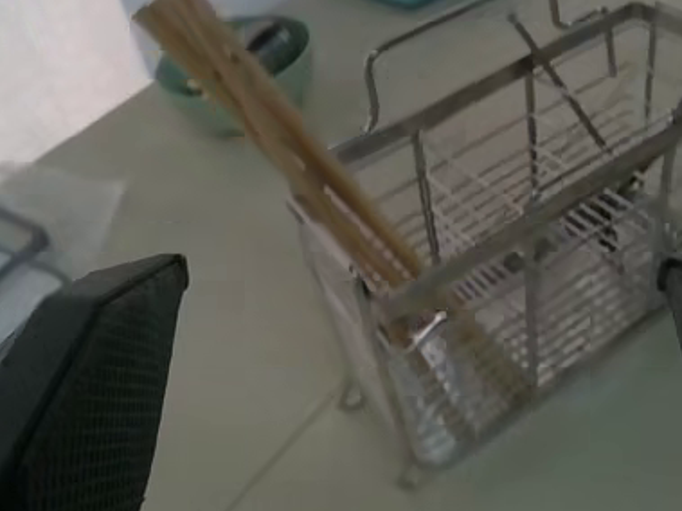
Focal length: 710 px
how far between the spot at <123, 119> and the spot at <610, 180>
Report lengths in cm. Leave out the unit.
45.6
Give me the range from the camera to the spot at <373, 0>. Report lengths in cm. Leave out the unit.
68.3
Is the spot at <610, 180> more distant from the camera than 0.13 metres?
Yes
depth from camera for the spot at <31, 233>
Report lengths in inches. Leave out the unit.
20.6
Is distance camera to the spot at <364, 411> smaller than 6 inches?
No
